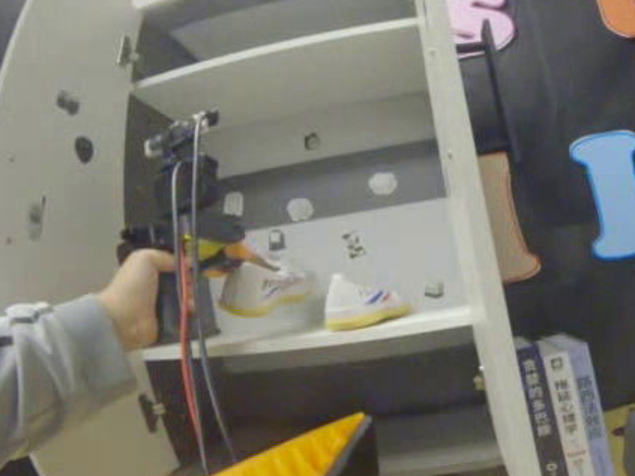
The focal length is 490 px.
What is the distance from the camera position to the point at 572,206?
3.066 ft

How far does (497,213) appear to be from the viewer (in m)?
1.006

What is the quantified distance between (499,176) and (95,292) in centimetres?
85.7

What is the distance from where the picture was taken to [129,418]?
0.607m

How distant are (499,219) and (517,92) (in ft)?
1.173

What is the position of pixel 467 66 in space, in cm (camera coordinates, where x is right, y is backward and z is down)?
(34.1, -105.6, -47.6)

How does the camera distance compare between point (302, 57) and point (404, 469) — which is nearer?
point (404, 469)

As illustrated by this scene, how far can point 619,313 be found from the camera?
0.883m

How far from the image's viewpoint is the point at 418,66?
799mm

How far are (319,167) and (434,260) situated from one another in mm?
315

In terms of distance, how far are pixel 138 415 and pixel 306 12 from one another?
0.839m

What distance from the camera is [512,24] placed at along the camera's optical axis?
3.402 ft

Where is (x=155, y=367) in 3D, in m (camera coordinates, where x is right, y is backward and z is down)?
(-0.270, -0.707, 0.221)

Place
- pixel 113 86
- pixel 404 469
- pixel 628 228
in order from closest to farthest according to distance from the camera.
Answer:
1. pixel 404 469
2. pixel 113 86
3. pixel 628 228

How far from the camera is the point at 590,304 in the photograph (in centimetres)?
91.0

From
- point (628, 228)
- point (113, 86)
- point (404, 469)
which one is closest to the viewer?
point (404, 469)

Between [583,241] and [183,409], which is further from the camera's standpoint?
[583,241]

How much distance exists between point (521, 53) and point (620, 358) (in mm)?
876

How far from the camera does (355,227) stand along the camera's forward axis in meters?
0.926

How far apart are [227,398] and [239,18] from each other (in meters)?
0.831

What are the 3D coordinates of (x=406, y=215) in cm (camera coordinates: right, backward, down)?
(16.8, -89.8, -4.8)

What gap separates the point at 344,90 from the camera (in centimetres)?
89.4

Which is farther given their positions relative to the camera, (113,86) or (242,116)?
(242,116)
